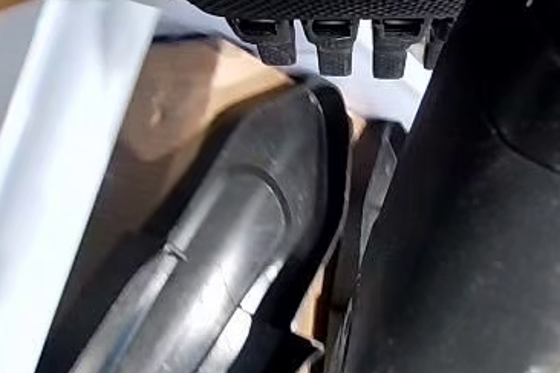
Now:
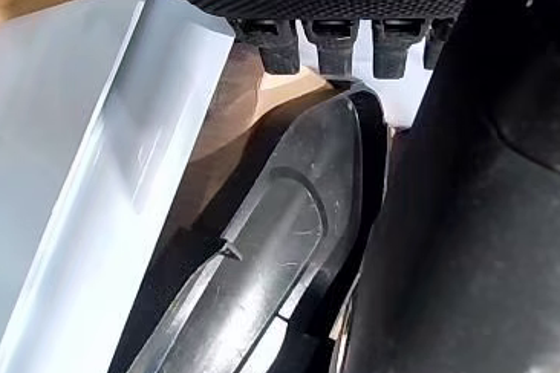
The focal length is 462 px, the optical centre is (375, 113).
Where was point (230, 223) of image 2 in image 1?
[179, 221]
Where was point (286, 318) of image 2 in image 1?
[250, 312]
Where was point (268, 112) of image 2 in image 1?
[225, 109]
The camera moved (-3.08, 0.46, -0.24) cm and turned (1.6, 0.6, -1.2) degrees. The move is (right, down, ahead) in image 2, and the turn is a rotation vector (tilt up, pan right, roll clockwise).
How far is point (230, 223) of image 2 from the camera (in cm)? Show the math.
Same point in image 1: (179, 221)
Lens distortion: small
With the camera's turn undone = (179, 221) rotated by (-1.6, -0.6, 1.2) degrees = (170, 231)
Parallax in x = 170 - 230 = -60 px
Pixels from centre = 170 - 375 = -205 px
Depth = (focal length × move right - pixels from centre × move ahead) / parallax = (462 × (-3.08) - (-205) × (-0.24)) / (-60) = (-1422.96 - 49.2) / (-60) = -1472.16 / (-60) = 24.5 cm
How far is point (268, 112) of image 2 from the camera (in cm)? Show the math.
Same point in image 1: (225, 109)
Lens distortion: small
With the camera's turn undone = (225, 109) rotated by (-1.6, -0.6, 1.2) degrees = (220, 119)
Parallax in x = 220 - 268 = -48 px
Pixels from centre = 220 - 375 = -155 px
Depth = (focal length × move right - pixels from centre × move ahead) / parallax = (462 × (-3.08) - (-155) × (-0.24)) / (-48) = (-1422.96 - 37.2) / (-48) = -1460.16 / (-48) = 30.4 cm
